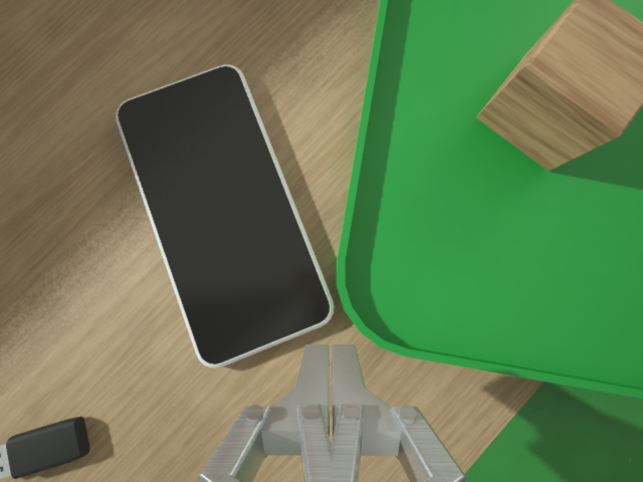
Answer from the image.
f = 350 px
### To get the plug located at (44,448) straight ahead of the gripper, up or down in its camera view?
Down.

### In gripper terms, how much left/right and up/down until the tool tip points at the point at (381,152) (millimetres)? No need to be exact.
26 mm to the right; 49 mm up.

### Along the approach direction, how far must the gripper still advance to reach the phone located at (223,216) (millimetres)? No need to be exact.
67 mm.

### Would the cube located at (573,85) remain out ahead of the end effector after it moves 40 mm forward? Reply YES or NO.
YES.

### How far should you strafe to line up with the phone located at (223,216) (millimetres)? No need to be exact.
52 mm to the left.

